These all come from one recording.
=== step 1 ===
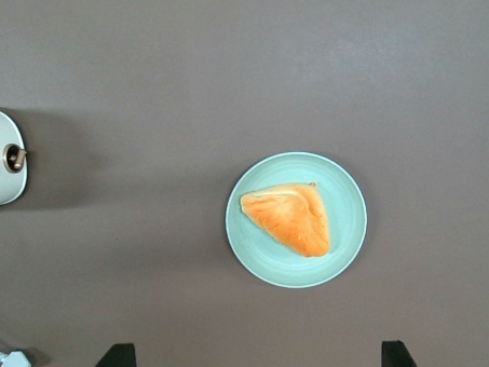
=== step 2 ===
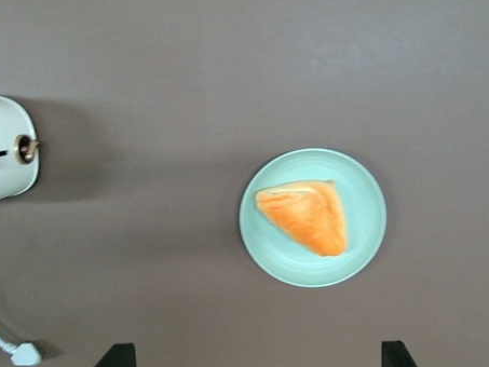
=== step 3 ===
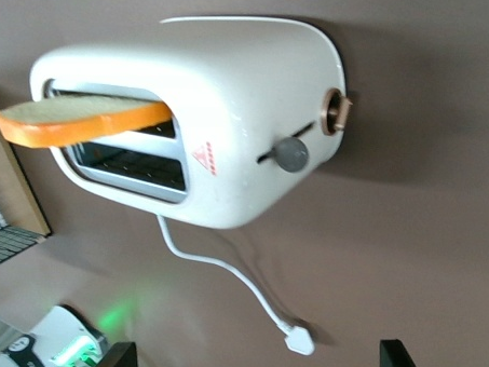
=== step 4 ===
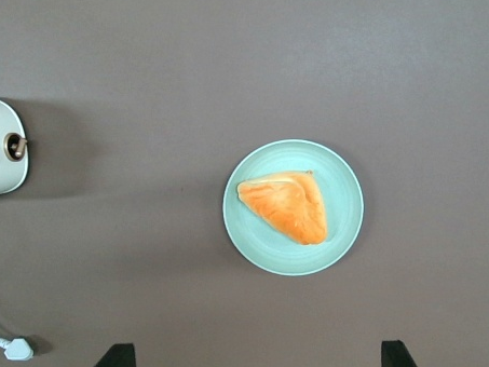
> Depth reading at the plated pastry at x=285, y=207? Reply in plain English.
Looks like 568 mm.
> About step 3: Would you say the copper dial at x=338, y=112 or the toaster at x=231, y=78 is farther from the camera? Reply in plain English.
The copper dial is the farther one.
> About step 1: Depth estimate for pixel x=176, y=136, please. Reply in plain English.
It's about 606 mm away.
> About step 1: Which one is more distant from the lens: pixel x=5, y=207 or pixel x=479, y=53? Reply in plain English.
It's pixel x=5, y=207.
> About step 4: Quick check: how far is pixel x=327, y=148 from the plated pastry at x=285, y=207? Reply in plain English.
Looks like 103 mm.
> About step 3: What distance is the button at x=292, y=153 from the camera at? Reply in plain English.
About 272 mm from the camera.
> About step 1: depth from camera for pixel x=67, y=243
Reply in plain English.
I'd estimate 650 mm.
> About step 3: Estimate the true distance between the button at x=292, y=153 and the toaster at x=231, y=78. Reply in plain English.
approx 60 mm
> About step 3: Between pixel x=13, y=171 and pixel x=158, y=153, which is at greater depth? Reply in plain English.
Looks like pixel x=13, y=171.
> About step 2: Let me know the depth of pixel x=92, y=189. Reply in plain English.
Its depth is about 621 mm.
